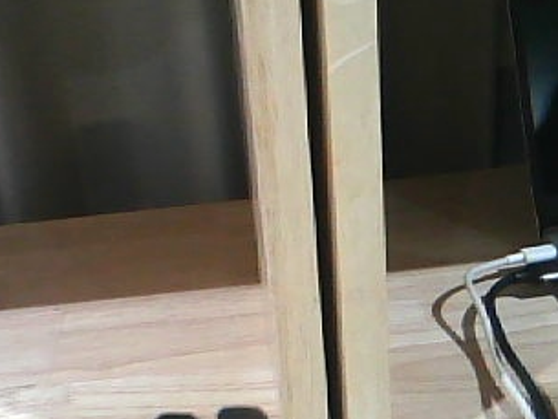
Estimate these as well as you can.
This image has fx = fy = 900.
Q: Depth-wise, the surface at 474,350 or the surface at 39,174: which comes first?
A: The surface at 474,350 is nearer the lens.
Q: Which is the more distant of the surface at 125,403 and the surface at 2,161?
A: Farther: the surface at 2,161
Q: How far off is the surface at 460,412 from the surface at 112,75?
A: About 38.2 cm apart.
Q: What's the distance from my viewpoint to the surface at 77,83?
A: Roughly 66.2 cm.
